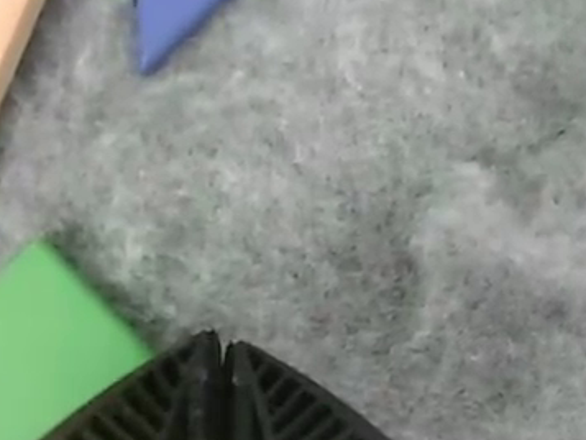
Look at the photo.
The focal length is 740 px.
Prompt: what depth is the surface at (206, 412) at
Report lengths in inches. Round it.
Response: about 4 in

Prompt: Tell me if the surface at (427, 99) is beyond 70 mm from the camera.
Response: yes

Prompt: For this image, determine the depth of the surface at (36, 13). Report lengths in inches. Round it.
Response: about 5 in

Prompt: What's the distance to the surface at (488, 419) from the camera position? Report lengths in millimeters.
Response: about 138 mm

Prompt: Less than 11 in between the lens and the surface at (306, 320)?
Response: yes

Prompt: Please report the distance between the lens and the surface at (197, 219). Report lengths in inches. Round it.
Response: about 5 in

